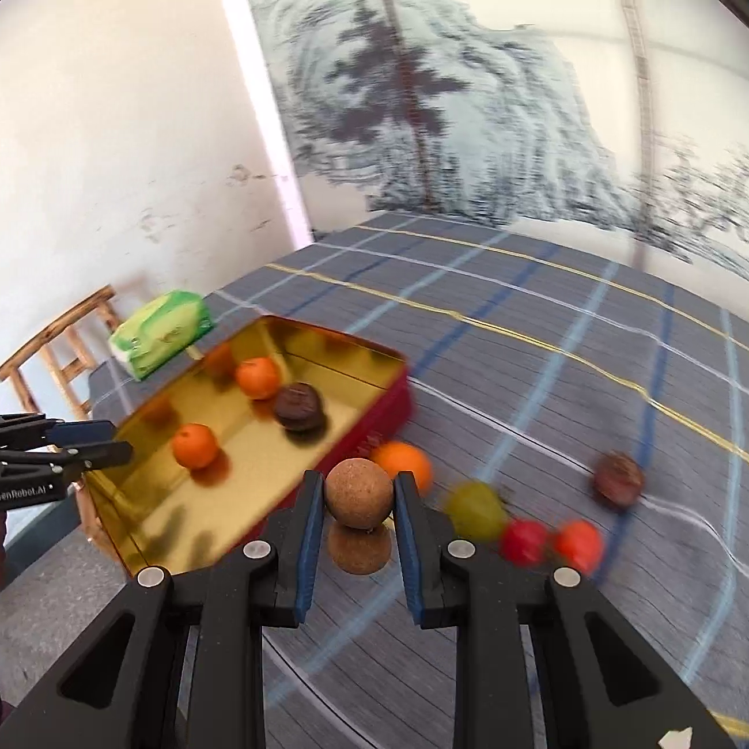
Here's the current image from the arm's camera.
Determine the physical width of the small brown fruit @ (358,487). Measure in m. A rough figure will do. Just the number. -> 0.02
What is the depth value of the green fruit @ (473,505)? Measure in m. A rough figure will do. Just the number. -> 0.18
